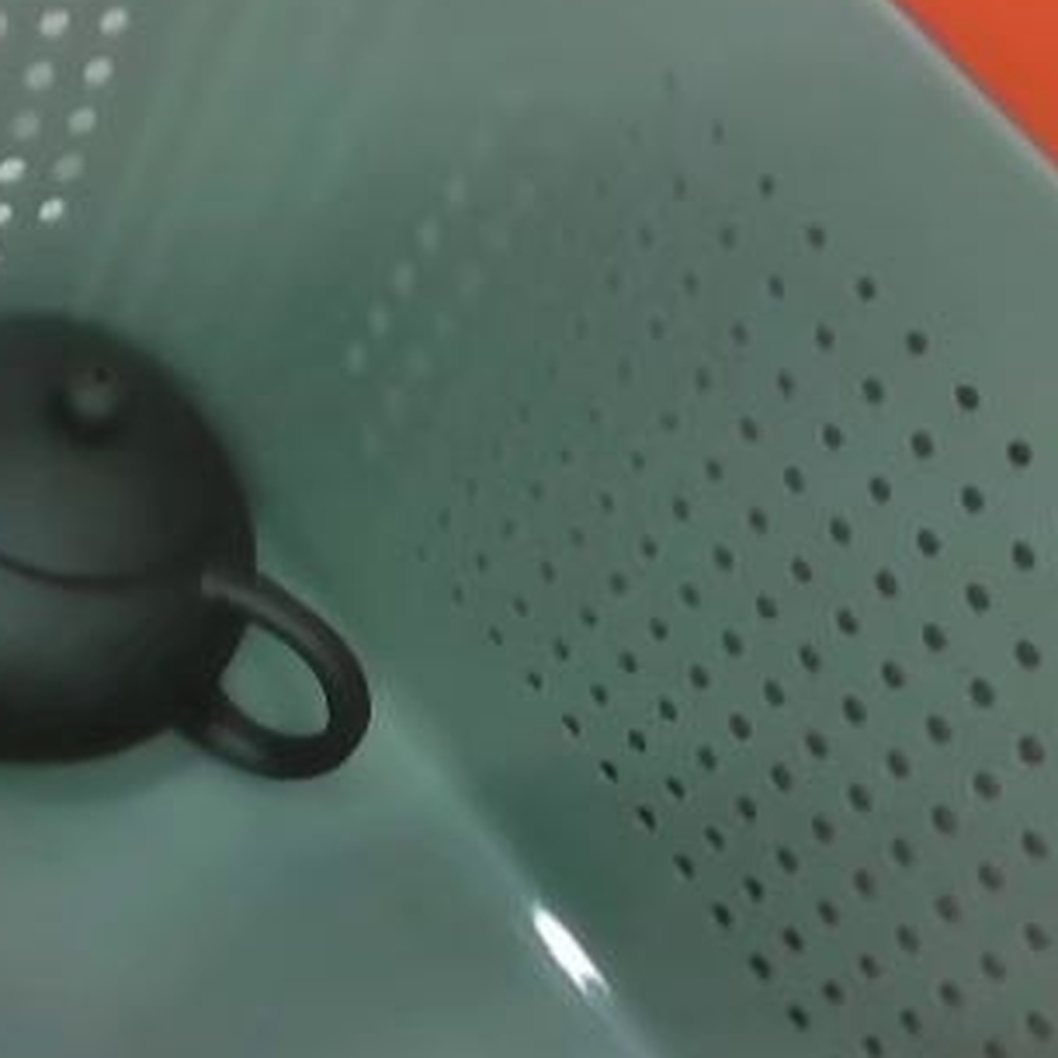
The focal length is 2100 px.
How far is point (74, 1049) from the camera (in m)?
0.330
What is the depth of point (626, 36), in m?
0.296
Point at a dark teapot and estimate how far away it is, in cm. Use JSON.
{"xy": [12, 508], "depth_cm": 32.3}
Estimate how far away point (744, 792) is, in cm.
33.4
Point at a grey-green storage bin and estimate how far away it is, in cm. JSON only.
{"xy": [844, 841], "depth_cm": 32.2}
